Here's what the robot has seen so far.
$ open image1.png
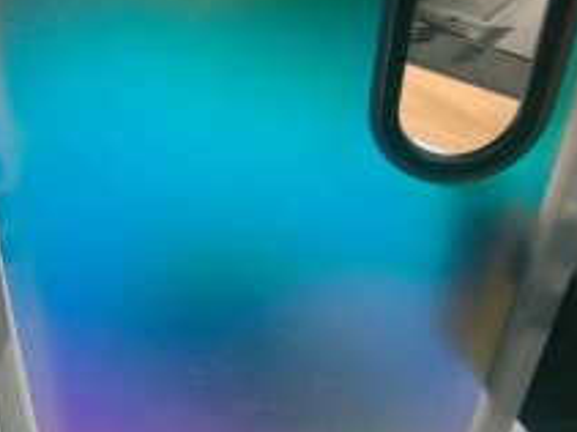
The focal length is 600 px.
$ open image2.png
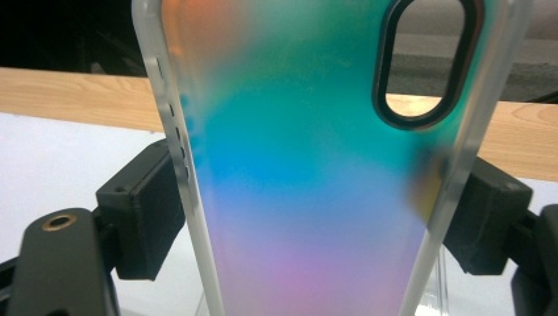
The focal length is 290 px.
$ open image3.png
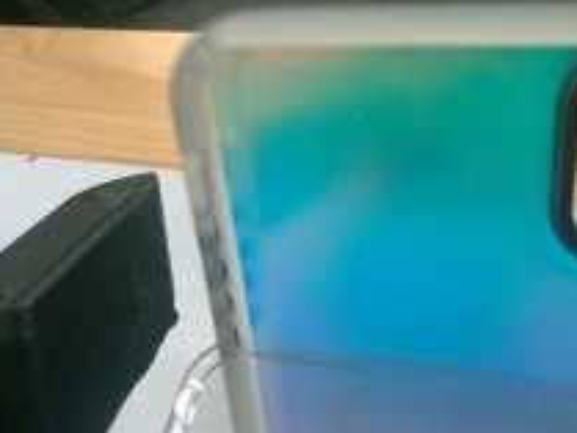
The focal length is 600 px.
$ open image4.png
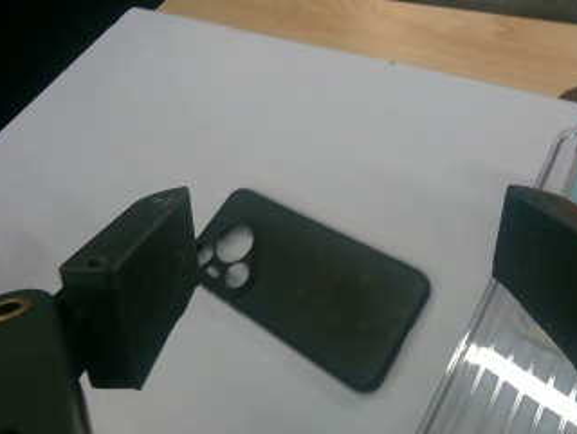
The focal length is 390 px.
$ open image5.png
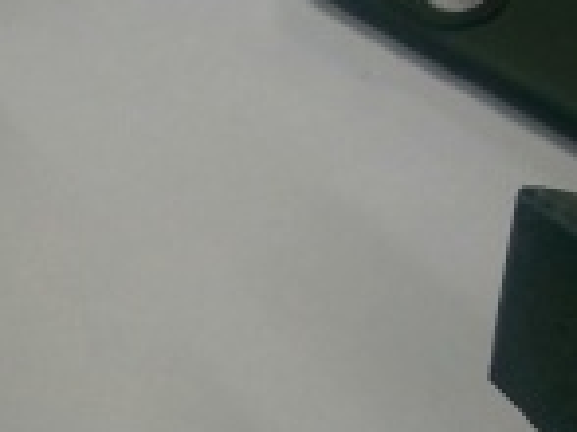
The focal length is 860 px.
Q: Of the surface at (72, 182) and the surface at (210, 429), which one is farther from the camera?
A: surface at (72, 182)
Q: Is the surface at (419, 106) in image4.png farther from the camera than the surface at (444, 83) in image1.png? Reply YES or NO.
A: NO
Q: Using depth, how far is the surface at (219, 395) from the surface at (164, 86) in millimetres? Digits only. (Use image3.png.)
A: 177
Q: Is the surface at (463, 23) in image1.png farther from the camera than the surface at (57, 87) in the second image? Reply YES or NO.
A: YES
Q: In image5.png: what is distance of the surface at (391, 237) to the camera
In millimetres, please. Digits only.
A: 228
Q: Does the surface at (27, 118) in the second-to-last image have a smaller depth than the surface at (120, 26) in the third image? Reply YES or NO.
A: YES
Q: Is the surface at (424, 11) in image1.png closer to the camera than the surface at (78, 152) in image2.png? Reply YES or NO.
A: NO
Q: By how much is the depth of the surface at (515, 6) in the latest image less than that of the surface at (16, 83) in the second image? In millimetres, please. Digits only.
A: 191
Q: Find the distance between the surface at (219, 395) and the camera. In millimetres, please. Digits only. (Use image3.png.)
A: 190
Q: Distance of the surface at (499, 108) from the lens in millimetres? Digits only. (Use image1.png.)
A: 485
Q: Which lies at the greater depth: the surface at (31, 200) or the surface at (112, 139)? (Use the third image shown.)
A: surface at (112, 139)
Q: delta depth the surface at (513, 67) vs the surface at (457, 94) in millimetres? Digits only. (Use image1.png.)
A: 1133
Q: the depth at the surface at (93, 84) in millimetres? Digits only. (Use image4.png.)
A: 482
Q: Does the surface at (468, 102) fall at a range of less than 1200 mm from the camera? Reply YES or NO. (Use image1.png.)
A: YES
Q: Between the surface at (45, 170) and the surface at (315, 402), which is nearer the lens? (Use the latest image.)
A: surface at (315, 402)
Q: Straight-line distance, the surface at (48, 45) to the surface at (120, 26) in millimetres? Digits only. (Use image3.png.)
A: 1259
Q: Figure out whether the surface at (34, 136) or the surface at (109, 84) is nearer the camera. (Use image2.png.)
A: surface at (34, 136)
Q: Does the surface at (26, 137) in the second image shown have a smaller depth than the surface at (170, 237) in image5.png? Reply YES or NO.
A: NO
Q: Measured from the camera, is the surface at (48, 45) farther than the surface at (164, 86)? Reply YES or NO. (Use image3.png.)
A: YES
